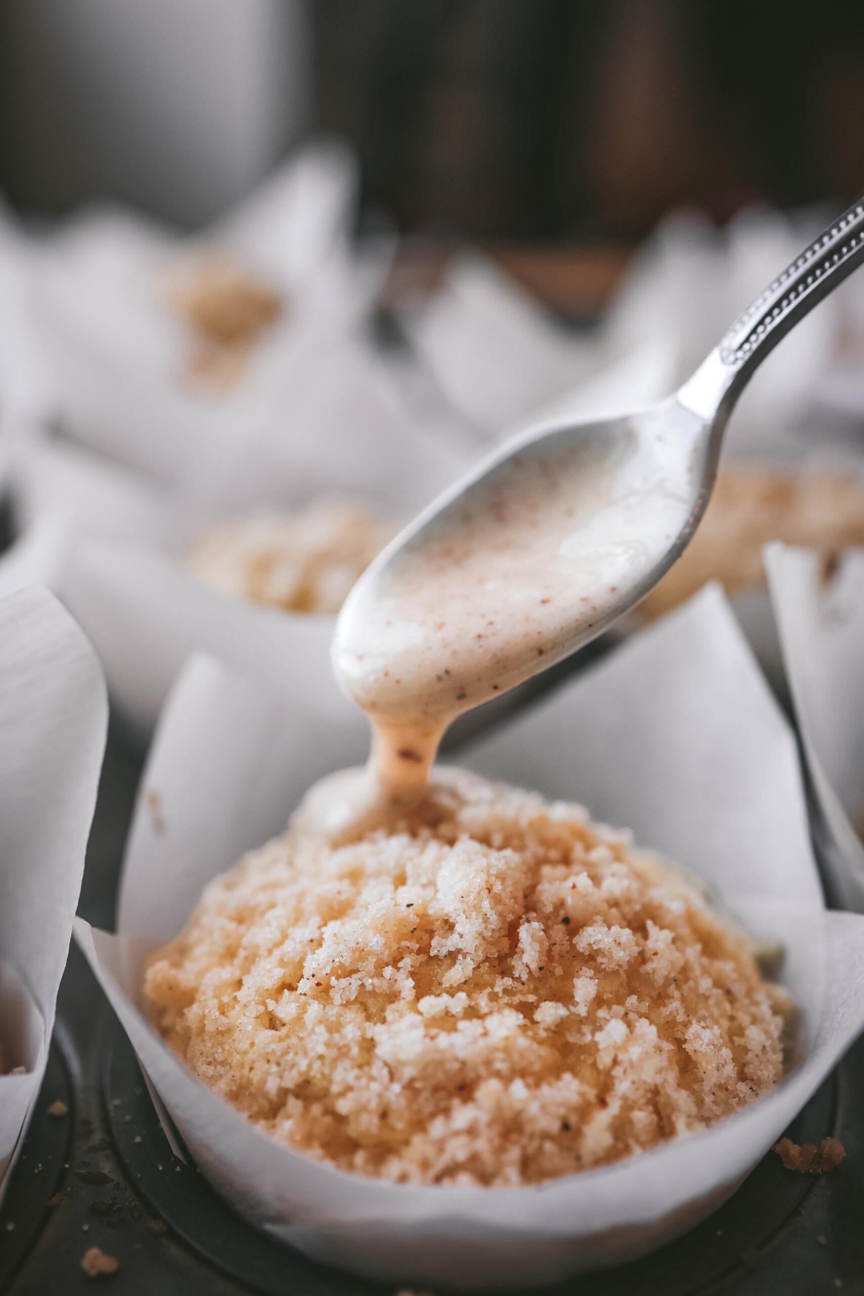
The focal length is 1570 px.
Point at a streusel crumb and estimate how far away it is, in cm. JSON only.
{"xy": [466, 993], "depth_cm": 16.6}
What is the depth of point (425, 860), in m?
0.18
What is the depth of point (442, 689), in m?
0.17
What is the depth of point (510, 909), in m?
0.17
